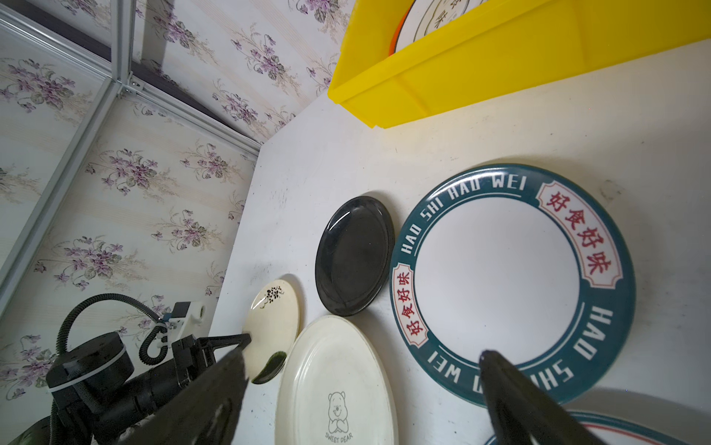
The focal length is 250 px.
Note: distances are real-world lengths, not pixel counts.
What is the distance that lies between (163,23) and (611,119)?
85.2cm

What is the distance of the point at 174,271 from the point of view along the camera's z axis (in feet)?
2.335

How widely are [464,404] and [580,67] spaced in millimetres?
272

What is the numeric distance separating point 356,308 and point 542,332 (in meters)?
0.176

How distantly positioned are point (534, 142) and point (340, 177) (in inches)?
11.30

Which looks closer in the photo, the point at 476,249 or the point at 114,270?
the point at 476,249

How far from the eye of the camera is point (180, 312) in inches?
17.20

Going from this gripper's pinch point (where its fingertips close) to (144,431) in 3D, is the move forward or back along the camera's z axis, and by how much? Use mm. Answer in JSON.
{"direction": "back", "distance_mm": 34}

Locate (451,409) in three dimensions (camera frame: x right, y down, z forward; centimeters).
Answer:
(7.5, 14.6, 20.6)

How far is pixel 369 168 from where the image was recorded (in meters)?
0.383

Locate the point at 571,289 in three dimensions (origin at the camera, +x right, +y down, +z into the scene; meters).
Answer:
(0.143, 0.044, 0.168)

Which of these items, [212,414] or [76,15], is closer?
[212,414]

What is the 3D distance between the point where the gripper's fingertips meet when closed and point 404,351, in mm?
179

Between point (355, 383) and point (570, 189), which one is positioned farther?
point (355, 383)

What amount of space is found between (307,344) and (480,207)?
0.267m

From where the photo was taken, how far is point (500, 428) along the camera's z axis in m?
0.080

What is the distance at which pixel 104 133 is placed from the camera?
0.647 meters

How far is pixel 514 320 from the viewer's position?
187 mm

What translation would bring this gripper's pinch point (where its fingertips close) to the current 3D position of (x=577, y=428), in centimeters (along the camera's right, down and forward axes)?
(5.3, -0.4, -3.4)

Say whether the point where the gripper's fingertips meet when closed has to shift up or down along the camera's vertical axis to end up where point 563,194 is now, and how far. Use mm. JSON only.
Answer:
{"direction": "up", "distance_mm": 68}

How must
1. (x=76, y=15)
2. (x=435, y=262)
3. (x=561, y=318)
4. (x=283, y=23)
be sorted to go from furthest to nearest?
(x=76, y=15) → (x=283, y=23) → (x=435, y=262) → (x=561, y=318)

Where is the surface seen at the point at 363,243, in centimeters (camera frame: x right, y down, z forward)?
(0.5, 2.8, 33.1)

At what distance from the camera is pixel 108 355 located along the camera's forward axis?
334mm

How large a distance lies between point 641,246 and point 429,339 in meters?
0.158

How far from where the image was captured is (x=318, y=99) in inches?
24.28

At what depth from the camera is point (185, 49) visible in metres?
0.640

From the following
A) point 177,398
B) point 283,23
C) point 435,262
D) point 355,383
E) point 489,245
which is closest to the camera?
point 177,398
